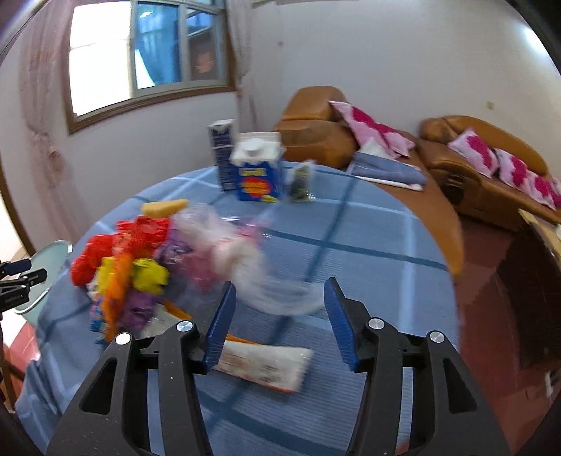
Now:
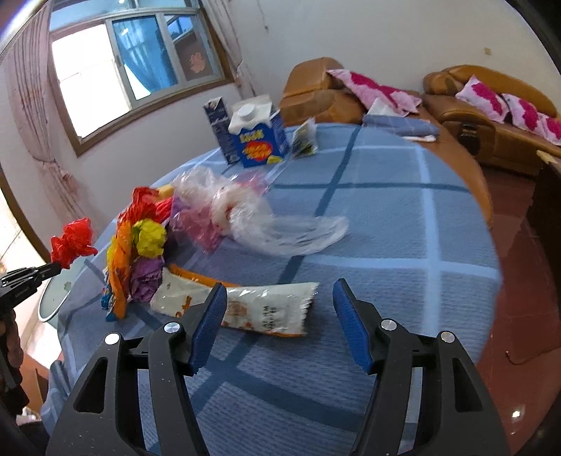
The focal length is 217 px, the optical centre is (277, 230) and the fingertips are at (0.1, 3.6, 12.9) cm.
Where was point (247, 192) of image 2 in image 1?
[251, 248]
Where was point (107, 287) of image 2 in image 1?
[98, 312]
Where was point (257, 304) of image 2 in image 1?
[254, 361]
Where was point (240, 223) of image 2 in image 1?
[239, 278]
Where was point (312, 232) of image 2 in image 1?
[304, 296]
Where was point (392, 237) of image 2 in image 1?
[373, 309]
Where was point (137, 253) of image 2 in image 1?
[133, 286]
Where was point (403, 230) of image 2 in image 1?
[383, 302]
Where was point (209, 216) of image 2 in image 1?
[208, 262]
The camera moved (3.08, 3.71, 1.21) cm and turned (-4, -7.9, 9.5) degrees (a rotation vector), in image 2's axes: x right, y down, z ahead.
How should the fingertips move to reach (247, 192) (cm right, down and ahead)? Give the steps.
Match in image 1: (251, 248)
Lens distortion: small
Corrected for the turn = (251, 248) rotated by (4, 7.9, -9.5) degrees = (283, 234)
Shift in y = 234 - 192 = 42 px
Pixels from centre = 234 - 230 = 4 px
Depth = (focal length · move down - pixels from centre · move ahead) / shift = (217 · 3.71 - 4 · 1.21) / 42 = (805.07 - 4.84) / 42 = 800.23 / 42 = 19.1 cm
Right of the camera = (x - centre x) · depth / focal length = (247 - 277) · 19.1 / 217 = -2.6 cm
Down from the camera = (y - centre y) · depth / focal length = (192 - 230) · 19.1 / 217 = -3.3 cm
Offset = (right, down, depth) - fingertips = (-2.6, -3.3, 19.1) - (0.1, 3.6, 12.9) = (-2.7, -6.9, 6.2) cm
Would closing now pinch that exact spot? no
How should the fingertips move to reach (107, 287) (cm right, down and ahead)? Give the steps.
Match in image 1: (98, 312)
Lens distortion: significant, but it mostly cancels in the depth
Corrected for the turn = (98, 312) rotated by (4, 7.9, -9.5) degrees = (159, 311)
Shift in x = 159 - 107 = 52 px
Pixels from centre = 159 - 277 = -118 px
Depth = (focal length · move right - pixels from centre · move ahead) / shift = (217 · 3.08 - (-118) · 1.21) / 52 = (668.36 - (-142.78)) / 52 = 811.14 / 52 = 15.6 cm
Right of the camera ≈ -16.5 cm
Down from the camera ≈ 5.5 cm
Offset = (right, down, depth) - fingertips = (-16.5, 5.5, 15.6) - (0.1, 3.6, 12.9) = (-16.6, 1.9, 2.7) cm
Would closing now pinch that exact spot? no
